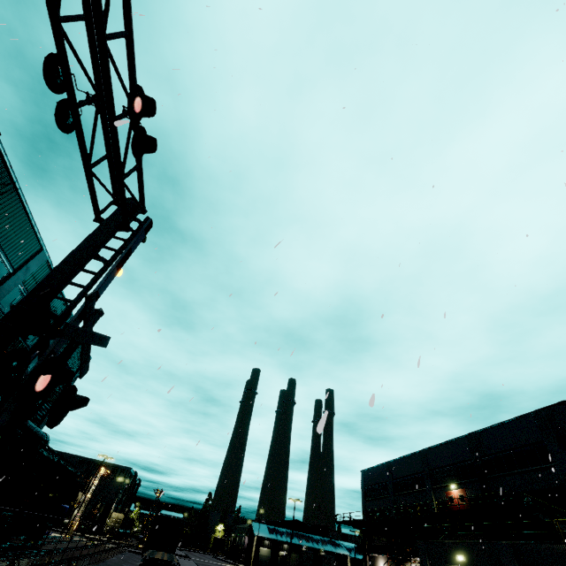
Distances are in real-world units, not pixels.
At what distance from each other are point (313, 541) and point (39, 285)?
303ft

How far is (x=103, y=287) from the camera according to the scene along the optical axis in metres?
5.70

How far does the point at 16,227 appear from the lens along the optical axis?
677 inches

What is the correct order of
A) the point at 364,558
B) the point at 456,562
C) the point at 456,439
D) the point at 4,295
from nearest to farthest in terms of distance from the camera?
the point at 4,295 < the point at 456,562 < the point at 456,439 < the point at 364,558

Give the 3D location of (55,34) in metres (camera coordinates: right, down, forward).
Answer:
(-3.95, -4.32, 4.91)

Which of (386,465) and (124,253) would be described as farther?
(386,465)

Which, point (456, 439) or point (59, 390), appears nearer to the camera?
point (59, 390)

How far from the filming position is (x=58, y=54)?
512 centimetres

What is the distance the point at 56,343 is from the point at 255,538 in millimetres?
84728

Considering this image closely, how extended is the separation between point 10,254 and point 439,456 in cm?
4531

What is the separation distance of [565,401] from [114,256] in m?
33.8

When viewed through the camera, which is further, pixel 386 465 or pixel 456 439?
pixel 386 465

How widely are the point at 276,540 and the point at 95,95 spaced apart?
95.0m

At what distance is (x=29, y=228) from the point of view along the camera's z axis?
1817cm

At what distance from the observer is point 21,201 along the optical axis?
16.8m

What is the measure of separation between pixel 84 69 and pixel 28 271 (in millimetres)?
18871

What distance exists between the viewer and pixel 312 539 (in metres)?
71.6

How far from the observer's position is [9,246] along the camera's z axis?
17109mm

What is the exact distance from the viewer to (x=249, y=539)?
69812mm

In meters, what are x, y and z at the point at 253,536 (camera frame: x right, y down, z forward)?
(-7.39, 63.23, 70.62)

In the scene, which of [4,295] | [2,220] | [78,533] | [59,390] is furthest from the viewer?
[78,533]

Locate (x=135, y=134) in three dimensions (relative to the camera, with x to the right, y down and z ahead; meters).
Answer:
(-3.19, -3.21, 6.14)

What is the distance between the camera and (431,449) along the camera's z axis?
3556cm
